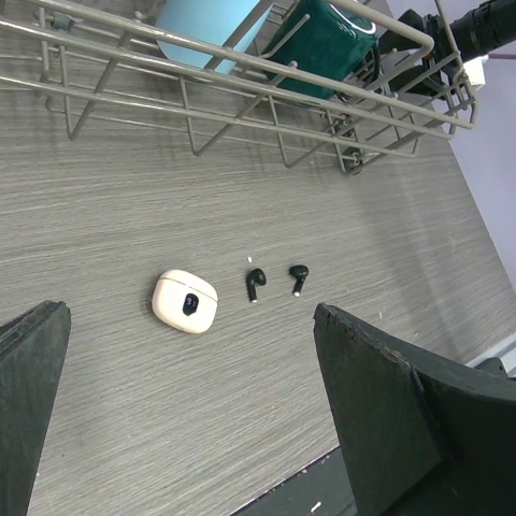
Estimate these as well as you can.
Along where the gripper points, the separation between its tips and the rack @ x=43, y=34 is 13 centimetres.
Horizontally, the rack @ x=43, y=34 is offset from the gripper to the left.
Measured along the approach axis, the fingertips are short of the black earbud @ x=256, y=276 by 15 centimetres.
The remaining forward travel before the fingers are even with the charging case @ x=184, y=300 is 10 centimetres.
